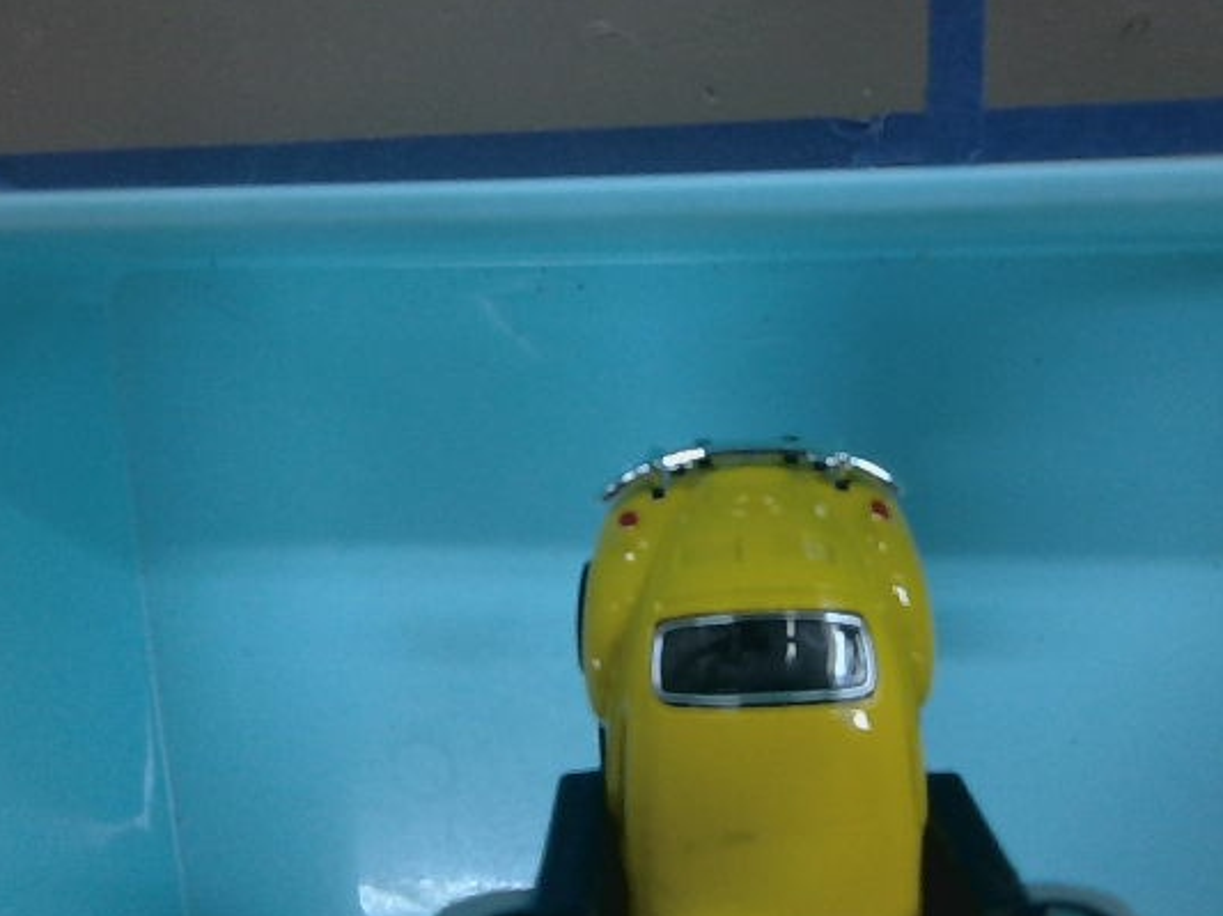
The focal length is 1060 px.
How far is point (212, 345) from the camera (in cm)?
21.9
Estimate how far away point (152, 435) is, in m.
0.23
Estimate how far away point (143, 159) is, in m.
0.22
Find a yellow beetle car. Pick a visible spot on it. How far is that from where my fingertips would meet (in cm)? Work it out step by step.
Where the fingertips would meet: at (762, 841), depth ≈ 16.0 cm
Yellow beetle car: at (756, 611), depth ≈ 12.8 cm
Forward = object depth − fingertip depth = 12.8 − 16.0 = -3.2 cm
Right of the fingertips ≈ -0.3 cm
Down from the fingertips ≈ -4.0 cm
Straight-line distance = √(forward² + right² + down²) = √((-3.2)² + (-0.3)² + (-4.0)²) = 5.1 cm
